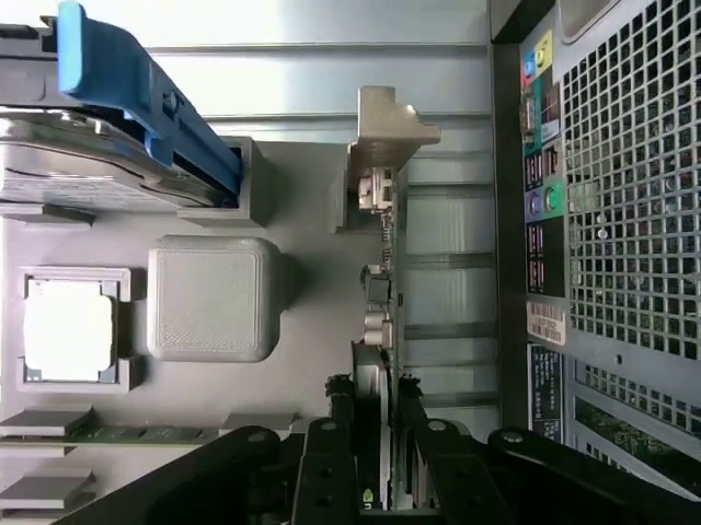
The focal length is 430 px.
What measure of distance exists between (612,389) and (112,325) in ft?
0.753

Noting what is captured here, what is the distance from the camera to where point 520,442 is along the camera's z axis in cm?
9.9

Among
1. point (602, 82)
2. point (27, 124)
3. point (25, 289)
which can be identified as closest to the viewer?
point (27, 124)

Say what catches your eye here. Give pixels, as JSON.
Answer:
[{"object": "card", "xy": [377, 294]}]

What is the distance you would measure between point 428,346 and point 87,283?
0.184m

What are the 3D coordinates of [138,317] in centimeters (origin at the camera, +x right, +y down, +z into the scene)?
(-11.4, 2.7, 23.1)

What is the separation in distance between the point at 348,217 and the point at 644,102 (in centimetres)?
13.1

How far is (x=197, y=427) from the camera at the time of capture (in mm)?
233

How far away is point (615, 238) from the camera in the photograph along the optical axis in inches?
6.18

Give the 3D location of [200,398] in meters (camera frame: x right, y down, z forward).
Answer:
(-0.081, 0.071, 0.234)

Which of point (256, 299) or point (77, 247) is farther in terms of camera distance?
point (77, 247)

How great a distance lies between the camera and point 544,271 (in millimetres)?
209

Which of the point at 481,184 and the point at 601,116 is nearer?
the point at 601,116

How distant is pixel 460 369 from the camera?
0.246 metres

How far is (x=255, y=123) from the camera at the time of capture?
0.242 m

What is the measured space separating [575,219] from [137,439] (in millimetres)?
233

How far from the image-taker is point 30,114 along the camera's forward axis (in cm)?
8.6

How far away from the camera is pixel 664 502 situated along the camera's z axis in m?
0.076
